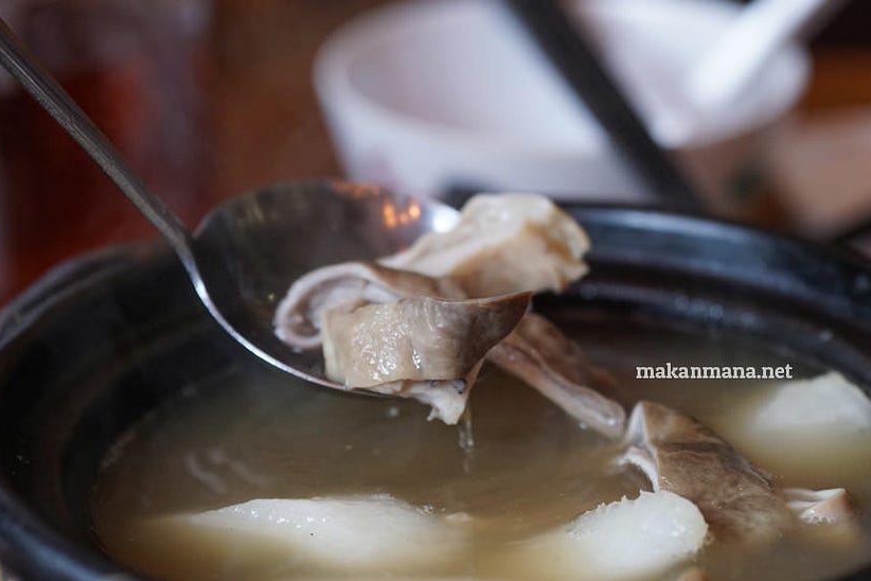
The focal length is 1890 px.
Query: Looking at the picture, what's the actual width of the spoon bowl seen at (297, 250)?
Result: 0.049 m.
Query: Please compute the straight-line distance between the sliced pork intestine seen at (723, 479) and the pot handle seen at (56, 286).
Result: 0.144 m.
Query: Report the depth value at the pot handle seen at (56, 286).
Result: 0.393 m.
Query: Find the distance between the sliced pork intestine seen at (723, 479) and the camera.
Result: 0.354 m.
